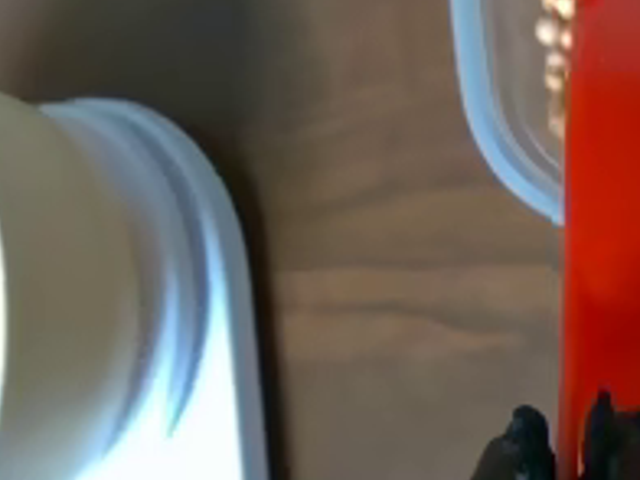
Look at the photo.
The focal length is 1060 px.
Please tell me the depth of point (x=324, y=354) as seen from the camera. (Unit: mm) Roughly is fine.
367
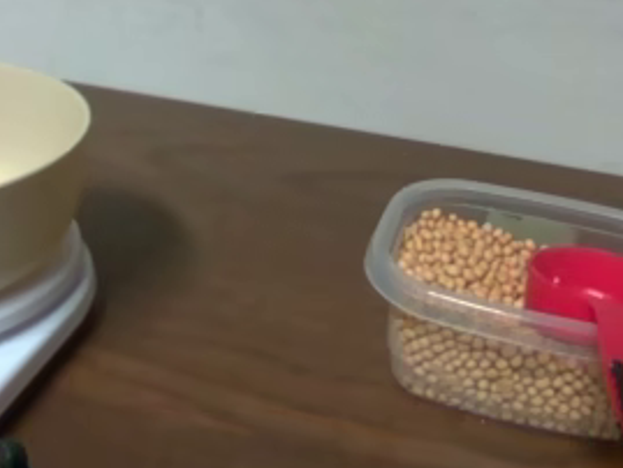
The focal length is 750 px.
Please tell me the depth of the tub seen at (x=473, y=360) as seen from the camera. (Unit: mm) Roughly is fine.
321
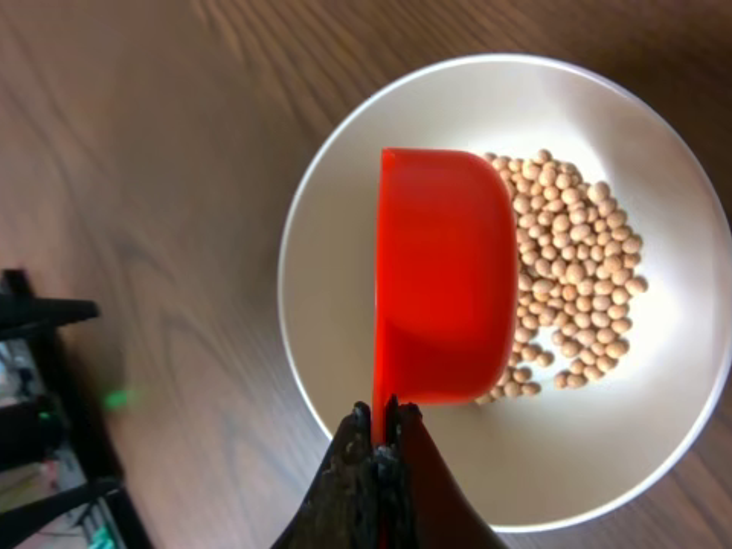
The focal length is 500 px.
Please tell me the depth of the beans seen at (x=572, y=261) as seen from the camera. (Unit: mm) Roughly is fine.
210
